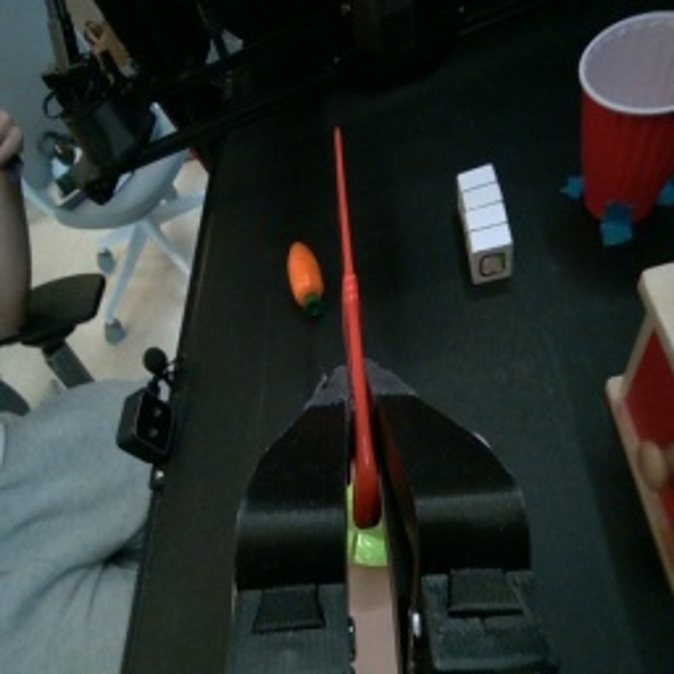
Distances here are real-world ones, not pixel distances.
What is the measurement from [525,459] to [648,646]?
114mm

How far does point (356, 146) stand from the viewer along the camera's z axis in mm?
581

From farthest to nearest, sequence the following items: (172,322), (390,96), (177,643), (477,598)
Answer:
(172,322) → (390,96) → (177,643) → (477,598)

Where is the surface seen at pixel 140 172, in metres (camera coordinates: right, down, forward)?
(-0.650, -0.399, 1.348)

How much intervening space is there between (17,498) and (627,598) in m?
0.76

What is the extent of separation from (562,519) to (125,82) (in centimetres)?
82.7

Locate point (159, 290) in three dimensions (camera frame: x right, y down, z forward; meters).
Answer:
(-0.735, -0.134, 1.686)

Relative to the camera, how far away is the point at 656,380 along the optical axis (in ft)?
0.88

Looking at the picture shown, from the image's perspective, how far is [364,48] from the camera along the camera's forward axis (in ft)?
2.09

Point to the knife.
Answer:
[351,306]

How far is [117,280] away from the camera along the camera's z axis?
1654mm

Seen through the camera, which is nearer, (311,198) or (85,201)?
(311,198)

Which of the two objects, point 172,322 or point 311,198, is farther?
point 172,322

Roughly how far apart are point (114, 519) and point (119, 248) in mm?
1489

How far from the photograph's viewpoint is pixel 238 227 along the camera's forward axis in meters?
0.58

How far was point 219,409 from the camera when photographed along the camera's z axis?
0.45 metres

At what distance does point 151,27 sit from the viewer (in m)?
0.75

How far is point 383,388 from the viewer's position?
4.62 inches
